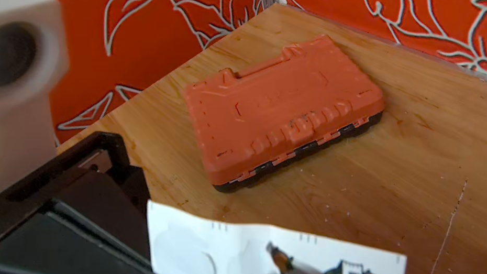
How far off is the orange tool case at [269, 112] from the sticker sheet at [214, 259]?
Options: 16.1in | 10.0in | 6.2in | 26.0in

16.1in

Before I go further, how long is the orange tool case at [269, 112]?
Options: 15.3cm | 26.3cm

26.3cm

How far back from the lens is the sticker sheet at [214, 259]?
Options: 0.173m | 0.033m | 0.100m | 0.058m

0.100m

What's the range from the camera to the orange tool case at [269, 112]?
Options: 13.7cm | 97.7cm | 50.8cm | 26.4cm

50.8cm

